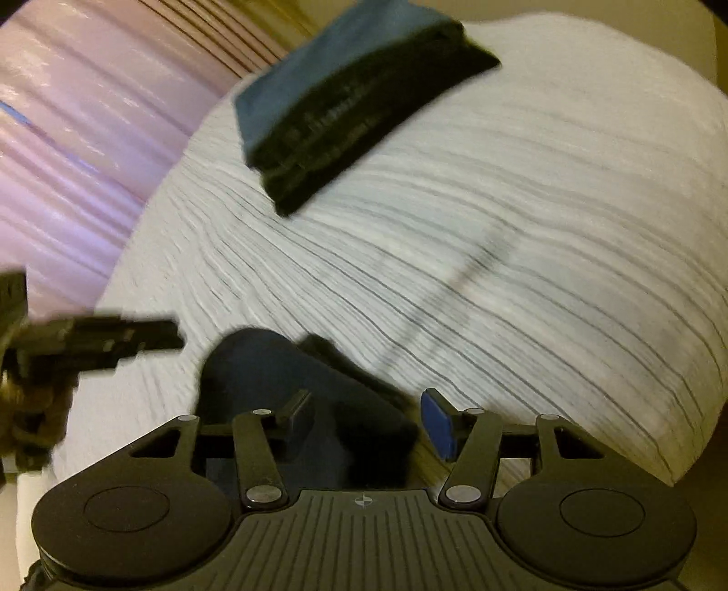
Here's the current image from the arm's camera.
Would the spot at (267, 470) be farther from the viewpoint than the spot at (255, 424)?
No
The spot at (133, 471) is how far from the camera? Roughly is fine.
Approximately 2 inches
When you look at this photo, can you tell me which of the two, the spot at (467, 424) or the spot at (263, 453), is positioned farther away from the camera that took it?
The spot at (467, 424)
